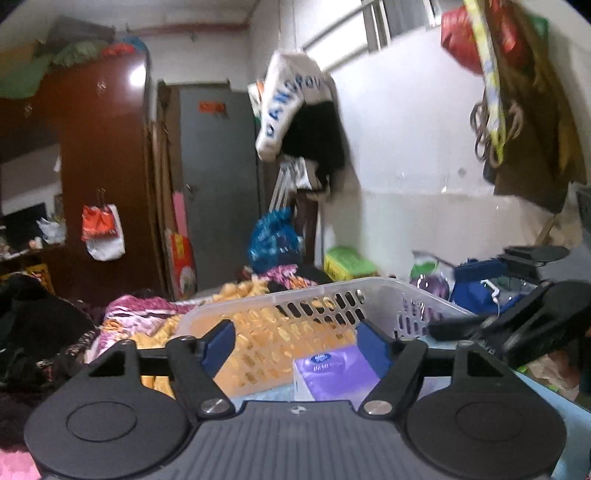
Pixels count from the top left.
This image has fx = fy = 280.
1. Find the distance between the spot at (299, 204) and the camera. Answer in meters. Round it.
About 1.74 meters
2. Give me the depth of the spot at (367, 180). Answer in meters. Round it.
About 1.20 meters
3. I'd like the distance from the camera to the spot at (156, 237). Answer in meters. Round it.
About 2.14 meters
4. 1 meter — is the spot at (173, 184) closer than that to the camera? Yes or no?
No
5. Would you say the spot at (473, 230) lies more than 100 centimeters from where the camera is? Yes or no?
No
